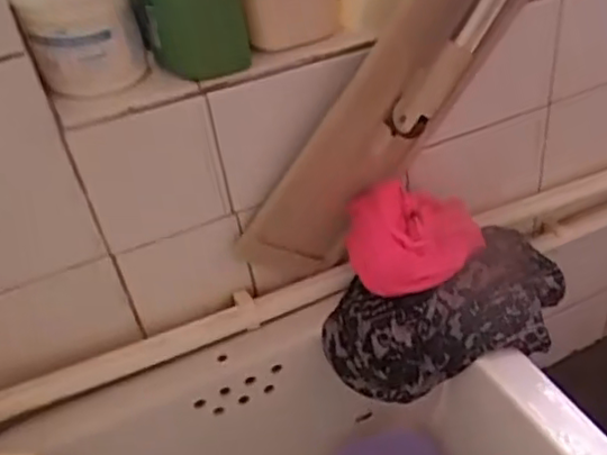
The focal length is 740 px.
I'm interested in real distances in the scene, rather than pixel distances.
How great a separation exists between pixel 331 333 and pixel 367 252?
0.076 meters

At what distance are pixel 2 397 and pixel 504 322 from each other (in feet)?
1.206

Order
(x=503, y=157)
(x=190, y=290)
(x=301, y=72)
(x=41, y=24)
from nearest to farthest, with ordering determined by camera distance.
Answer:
(x=41, y=24)
(x=301, y=72)
(x=190, y=290)
(x=503, y=157)

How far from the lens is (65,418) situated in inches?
22.08

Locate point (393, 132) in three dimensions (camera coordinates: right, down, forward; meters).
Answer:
(0.070, -0.070, 0.564)

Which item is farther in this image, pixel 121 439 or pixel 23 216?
pixel 121 439

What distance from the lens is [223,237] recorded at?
1.920 feet

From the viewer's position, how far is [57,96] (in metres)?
0.520

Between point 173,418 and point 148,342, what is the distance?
0.063 metres

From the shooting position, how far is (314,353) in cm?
62.0

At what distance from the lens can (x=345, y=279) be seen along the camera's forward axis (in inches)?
25.31

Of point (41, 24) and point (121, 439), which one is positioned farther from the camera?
point (121, 439)

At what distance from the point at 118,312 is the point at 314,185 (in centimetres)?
17.7

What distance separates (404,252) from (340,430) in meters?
0.214

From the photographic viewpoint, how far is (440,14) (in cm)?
52.9

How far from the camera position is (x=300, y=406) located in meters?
0.646

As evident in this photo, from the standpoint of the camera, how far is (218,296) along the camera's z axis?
2.015ft

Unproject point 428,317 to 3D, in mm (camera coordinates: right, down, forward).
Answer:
(100, 72, 580)

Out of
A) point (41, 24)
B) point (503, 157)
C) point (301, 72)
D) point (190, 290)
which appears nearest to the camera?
point (41, 24)

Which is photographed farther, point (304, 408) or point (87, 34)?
point (304, 408)

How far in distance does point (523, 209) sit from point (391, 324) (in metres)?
0.205

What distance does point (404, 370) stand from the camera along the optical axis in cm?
57.9

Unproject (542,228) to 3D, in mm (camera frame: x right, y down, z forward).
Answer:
(246, 1, 742)
